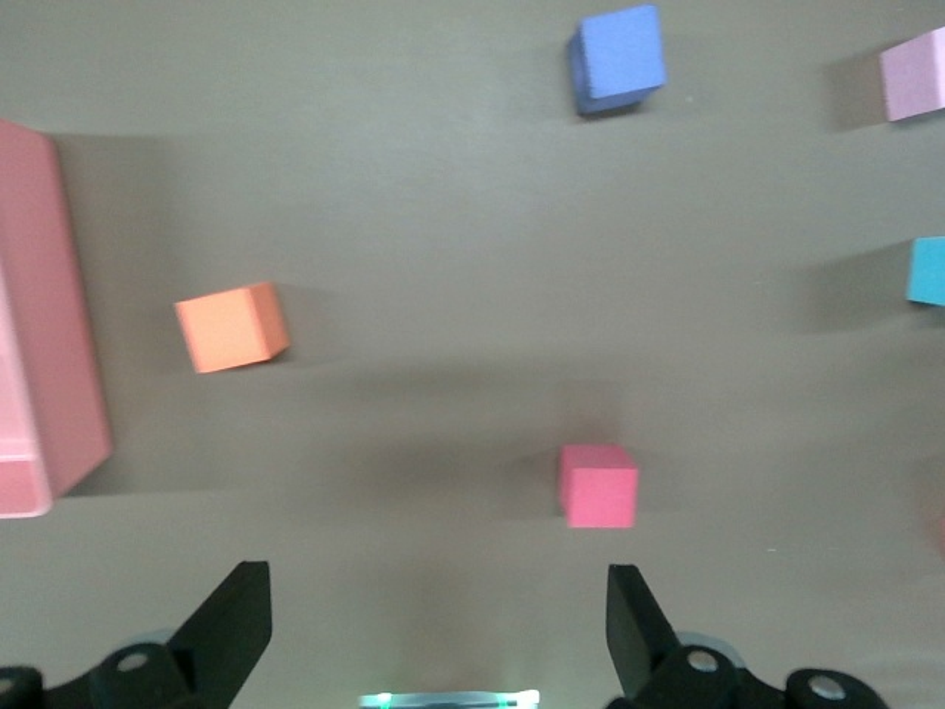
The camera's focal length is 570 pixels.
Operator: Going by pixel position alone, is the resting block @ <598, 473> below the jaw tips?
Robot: no
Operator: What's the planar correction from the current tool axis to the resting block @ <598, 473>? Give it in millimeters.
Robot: right 118 millimeters and down 69 millimeters
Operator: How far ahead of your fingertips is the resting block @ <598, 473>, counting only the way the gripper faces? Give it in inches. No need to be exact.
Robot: 14 inches
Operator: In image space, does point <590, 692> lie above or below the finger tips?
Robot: below
